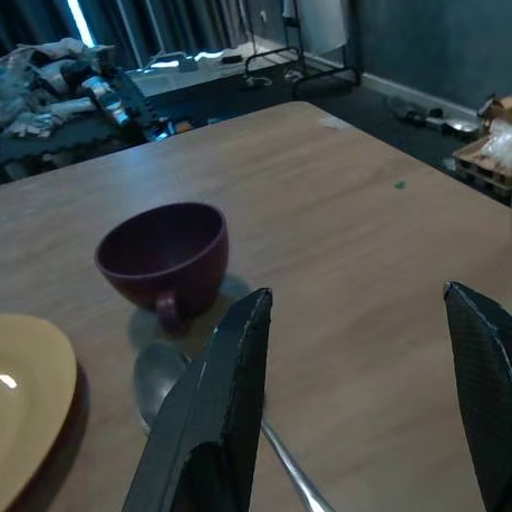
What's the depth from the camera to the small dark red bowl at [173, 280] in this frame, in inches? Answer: 11.7 inches
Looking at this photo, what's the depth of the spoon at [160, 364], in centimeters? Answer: 28.4 centimeters
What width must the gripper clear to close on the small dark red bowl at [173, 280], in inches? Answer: 3.7 inches
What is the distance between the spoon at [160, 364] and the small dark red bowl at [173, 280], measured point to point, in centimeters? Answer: 5.3 centimeters
